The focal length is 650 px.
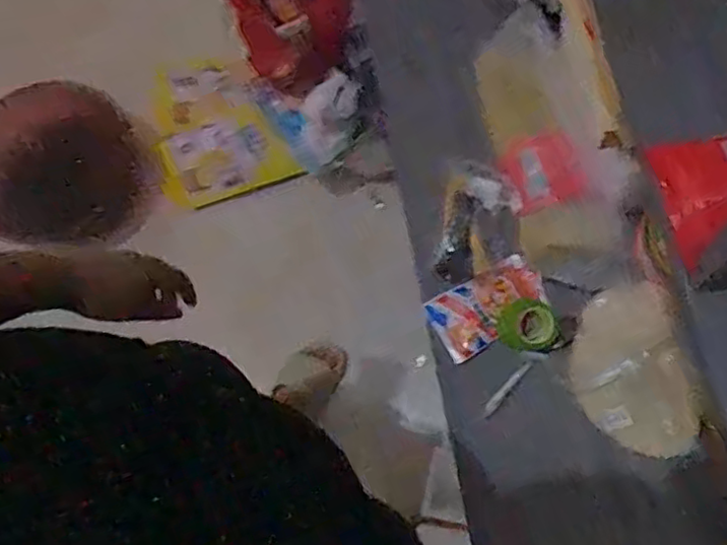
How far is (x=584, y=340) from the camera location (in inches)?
32.87

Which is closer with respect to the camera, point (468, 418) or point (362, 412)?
point (468, 418)

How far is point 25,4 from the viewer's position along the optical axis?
4.522ft

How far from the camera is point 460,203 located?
3.029ft

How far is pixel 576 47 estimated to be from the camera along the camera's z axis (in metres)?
0.934

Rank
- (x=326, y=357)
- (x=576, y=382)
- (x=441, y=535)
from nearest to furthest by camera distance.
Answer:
(x=576, y=382) → (x=441, y=535) → (x=326, y=357)

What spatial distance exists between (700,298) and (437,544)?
0.636 metres

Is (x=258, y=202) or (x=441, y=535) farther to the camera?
(x=258, y=202)

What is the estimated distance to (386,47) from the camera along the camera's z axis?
50.15 inches

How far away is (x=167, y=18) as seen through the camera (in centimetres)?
135.2

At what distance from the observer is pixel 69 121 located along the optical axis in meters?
1.561

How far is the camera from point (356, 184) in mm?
1484

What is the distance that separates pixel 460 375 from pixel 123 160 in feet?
3.371

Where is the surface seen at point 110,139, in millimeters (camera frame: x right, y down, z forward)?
(-533, -285, 1554)

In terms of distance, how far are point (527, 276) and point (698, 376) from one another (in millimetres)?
264

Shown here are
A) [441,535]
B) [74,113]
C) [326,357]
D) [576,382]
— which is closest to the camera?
[576,382]

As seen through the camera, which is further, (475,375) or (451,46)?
(451,46)

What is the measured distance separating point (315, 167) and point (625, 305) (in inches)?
33.10

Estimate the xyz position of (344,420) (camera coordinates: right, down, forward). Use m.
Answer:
(-0.035, 0.312, 1.377)

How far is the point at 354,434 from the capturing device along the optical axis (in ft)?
4.432

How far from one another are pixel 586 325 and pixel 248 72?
0.881 meters

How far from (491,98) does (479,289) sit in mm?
335

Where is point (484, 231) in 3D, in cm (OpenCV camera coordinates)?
(17.3, -5.8, 90.5)
